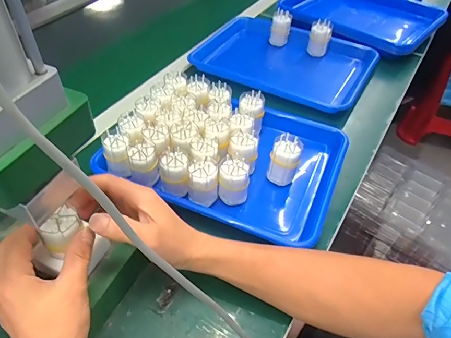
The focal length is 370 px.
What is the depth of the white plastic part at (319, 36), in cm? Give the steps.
Endpoints: (325, 19), (315, 57)
Physical size ≈ 8.3 cm
Size in pixels = √((325 - 315)² + (57 - 19)²) = 39 px
Distance from the camera = focal length × physical size / size in pixels = 370 × 8.3 / 39 = 78.7 cm
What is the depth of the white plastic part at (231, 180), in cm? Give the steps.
Endpoints: (228, 154), (228, 205)
Physical size ≈ 6.7 cm
Size in pixels = 205 - 154 = 51 px
Distance from the camera = focal length × physical size / size in pixels = 370 × 6.7 / 51 = 48.6 cm
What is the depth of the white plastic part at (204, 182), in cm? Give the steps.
Endpoints: (203, 157), (203, 206)
Physical size ≈ 6.5 cm
Size in pixels = 206 - 157 = 49 px
Distance from the camera = focal length × physical size / size in pixels = 370 × 6.5 / 49 = 49.1 cm
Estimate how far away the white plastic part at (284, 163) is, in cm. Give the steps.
Endpoints: (292, 134), (276, 185)
Physical size ≈ 7.3 cm
Size in pixels = √((292 - 276)² + (185 - 134)²) = 53 px
Distance from the camera = focal length × physical size / size in pixels = 370 × 7.3 / 53 = 51.0 cm
